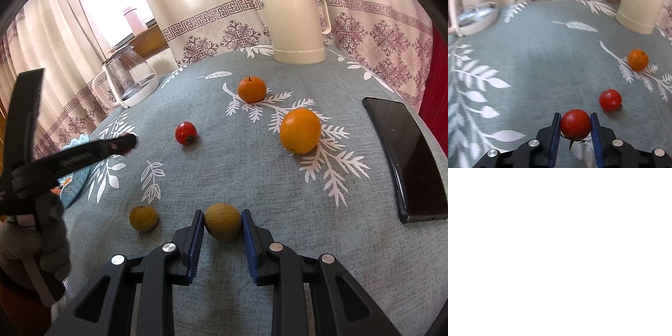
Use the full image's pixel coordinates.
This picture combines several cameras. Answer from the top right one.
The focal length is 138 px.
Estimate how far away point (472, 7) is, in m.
0.287
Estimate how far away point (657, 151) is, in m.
0.066
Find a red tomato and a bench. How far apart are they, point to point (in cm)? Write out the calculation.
Red tomato: pixel (575, 123), depth: about 10.6 cm
Bench: pixel (540, 61), depth: about 22.3 cm
Gap in the image plane: about 9.0 cm
Depth gap = 22.3 - 10.6 = 11.7 cm
Straight-line distance = sqrt(gap in the image plane^2 + depth gap^2) = sqrt(9.0^2 + 11.7^2) = 14.8 cm
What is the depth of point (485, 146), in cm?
12.6
